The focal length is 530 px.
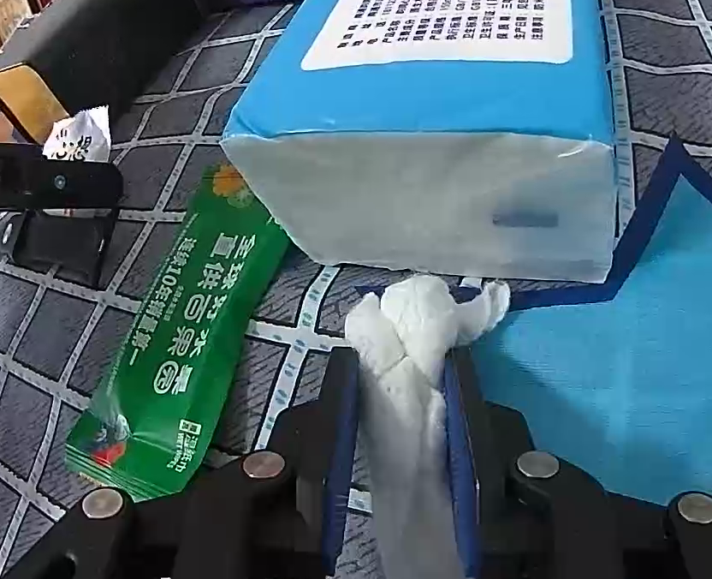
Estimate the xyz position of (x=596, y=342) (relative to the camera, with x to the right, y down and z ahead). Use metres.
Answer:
(0.057, 0.014, 0.118)

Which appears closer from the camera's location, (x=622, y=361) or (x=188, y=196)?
(x=622, y=361)

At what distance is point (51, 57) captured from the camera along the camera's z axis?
0.205m

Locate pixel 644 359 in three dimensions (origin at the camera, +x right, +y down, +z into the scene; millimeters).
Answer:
(68, 18, 111)

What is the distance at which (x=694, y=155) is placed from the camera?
137mm

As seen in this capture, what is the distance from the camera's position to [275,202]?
134 mm

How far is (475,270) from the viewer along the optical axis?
136 mm

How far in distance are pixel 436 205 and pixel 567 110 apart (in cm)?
3.8

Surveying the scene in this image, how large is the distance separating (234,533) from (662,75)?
0.623 ft

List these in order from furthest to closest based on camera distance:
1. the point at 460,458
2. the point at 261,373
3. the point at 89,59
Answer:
the point at 89,59, the point at 261,373, the point at 460,458

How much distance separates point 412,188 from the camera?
114mm

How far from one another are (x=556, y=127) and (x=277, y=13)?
223 millimetres

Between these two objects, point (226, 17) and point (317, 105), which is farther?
point (226, 17)

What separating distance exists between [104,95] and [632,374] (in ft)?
0.860

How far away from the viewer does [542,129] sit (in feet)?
0.295

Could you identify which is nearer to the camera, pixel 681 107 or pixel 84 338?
pixel 681 107

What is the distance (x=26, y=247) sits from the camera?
0.211 metres

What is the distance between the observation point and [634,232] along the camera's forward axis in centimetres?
13.0

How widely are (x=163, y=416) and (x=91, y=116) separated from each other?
0.149 metres

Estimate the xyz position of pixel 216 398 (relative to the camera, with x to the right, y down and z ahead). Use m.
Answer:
(-0.038, 0.030, 0.138)

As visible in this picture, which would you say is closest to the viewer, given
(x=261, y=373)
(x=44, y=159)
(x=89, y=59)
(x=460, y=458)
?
(x=460, y=458)

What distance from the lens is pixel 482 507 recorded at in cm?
7.2

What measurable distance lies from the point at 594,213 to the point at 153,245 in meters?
0.153
